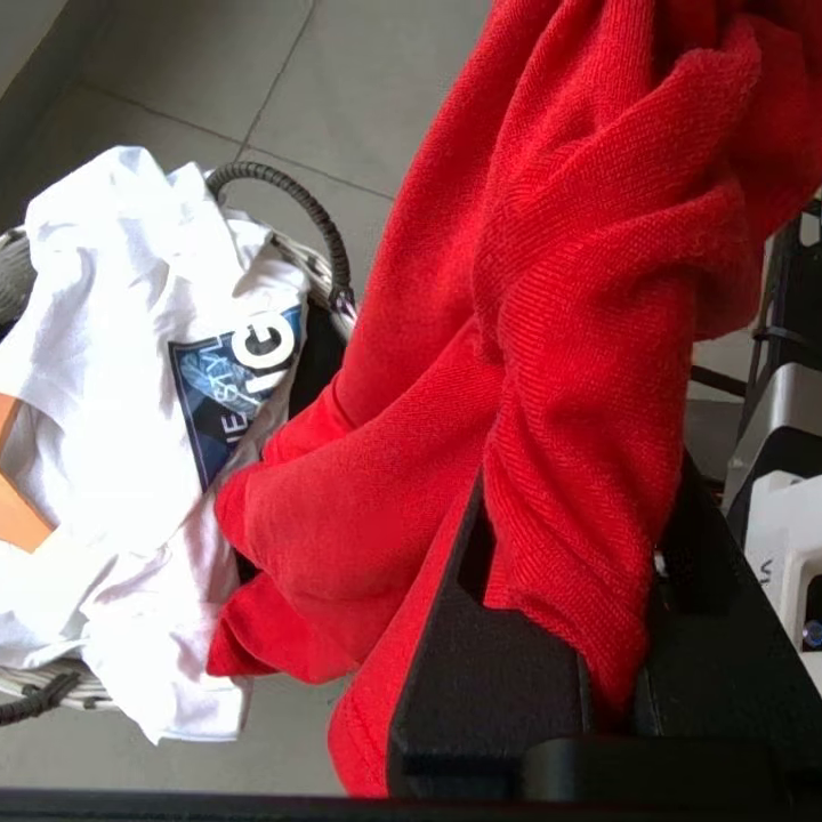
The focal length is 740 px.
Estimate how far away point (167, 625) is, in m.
0.50
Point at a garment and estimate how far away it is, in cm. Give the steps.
Pixel: (147, 352)
Opposite edges: (92, 667), (175, 172)
Span in pixels = √((175 − 92)² + (667 − 172)²) = 502 px
True span ≈ 37.4 cm
Depth = focal length × true span ÷ span in pixels = 740 × 37.4 ÷ 502 = 55.1 cm
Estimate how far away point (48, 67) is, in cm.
93.7
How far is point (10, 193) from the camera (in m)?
0.91
